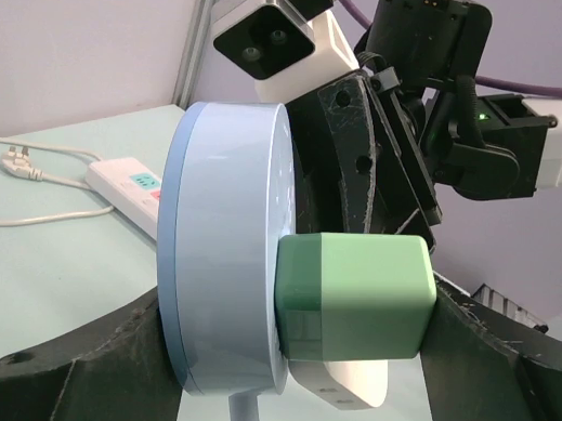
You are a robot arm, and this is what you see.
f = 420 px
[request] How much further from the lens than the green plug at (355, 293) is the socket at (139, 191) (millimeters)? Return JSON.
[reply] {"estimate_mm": 467}
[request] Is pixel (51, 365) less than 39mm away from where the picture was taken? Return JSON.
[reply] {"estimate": false}
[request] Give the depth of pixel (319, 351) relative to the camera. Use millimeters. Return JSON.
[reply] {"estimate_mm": 125}
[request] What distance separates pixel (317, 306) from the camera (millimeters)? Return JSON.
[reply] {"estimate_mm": 116}
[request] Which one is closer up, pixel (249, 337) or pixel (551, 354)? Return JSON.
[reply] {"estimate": "pixel (551, 354)"}
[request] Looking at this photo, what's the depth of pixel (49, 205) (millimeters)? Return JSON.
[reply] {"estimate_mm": 547}
